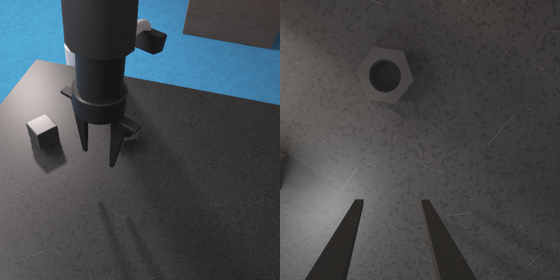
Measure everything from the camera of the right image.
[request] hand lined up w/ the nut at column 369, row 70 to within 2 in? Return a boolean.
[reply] False
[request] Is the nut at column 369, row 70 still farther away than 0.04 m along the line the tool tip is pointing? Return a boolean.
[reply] False
